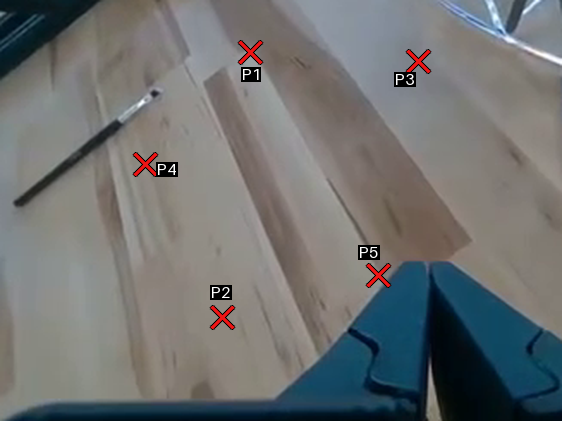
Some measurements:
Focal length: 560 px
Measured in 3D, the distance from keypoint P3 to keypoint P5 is 5 inches.
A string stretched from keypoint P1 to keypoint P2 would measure 7 inches.
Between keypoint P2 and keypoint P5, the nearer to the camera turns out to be keypoint P5.
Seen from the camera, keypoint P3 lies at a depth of 12 inches.
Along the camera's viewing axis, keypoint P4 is 16 inches out.
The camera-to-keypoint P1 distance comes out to 16 inches.
